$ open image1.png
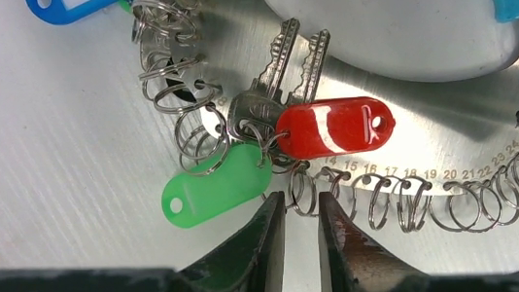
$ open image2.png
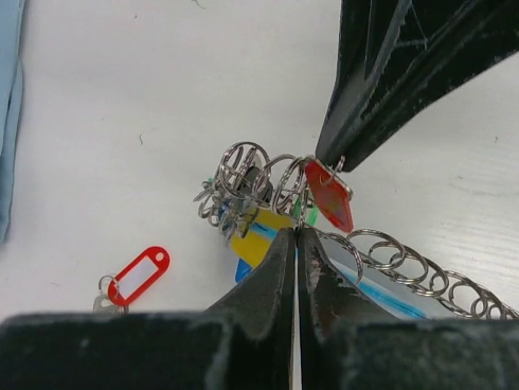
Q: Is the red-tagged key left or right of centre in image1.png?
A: right
